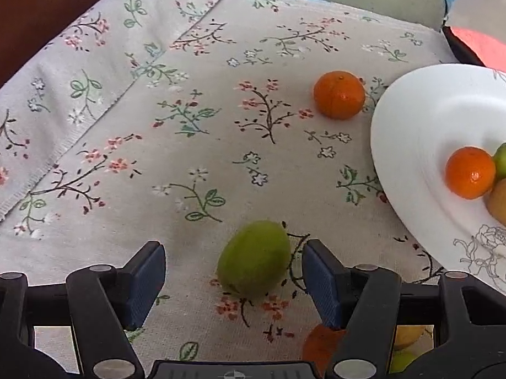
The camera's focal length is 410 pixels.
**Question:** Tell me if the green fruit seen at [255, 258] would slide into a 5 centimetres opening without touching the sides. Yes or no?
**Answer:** Yes

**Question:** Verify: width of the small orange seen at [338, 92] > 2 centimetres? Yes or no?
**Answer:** Yes

